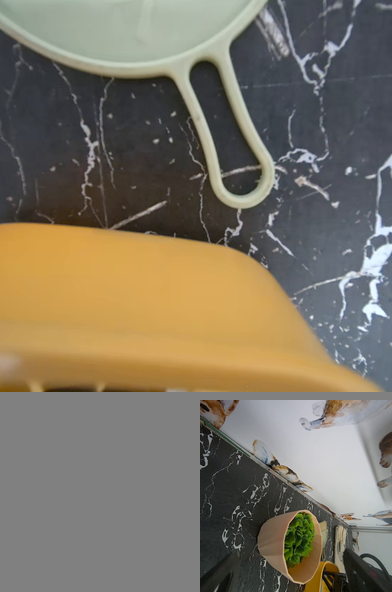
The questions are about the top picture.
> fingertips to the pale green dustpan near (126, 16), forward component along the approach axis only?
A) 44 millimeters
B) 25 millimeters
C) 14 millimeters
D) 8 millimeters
B) 25 millimeters
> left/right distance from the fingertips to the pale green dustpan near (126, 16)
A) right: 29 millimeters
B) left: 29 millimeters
B) left: 29 millimeters
